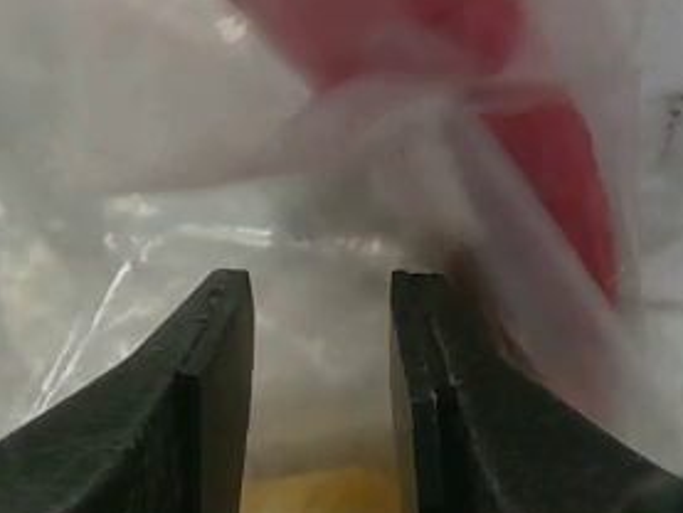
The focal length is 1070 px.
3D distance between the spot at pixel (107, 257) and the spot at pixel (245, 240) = 2.5 centimeters.
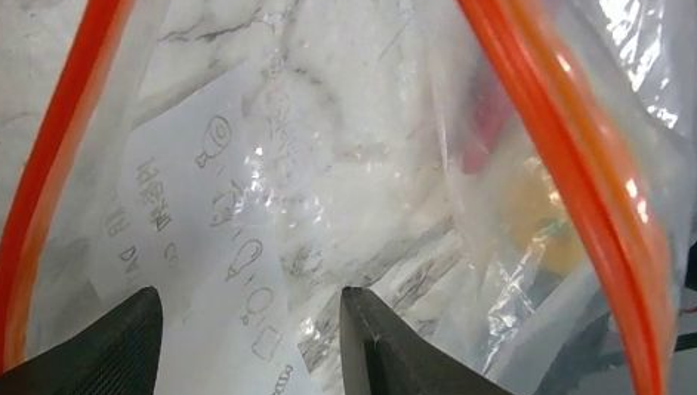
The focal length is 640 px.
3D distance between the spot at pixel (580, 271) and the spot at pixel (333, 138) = 19.4 centimeters.
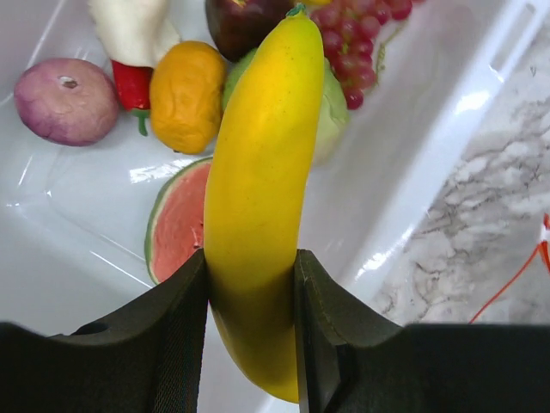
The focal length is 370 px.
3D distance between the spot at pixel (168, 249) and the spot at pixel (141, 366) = 24.6 centimeters.
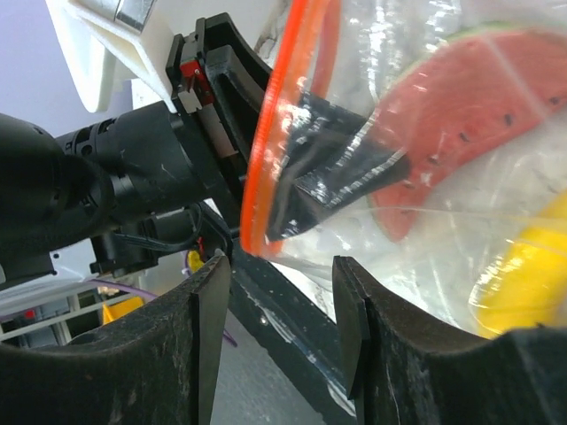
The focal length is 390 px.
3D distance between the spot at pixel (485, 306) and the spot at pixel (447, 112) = 10.2 centimeters.
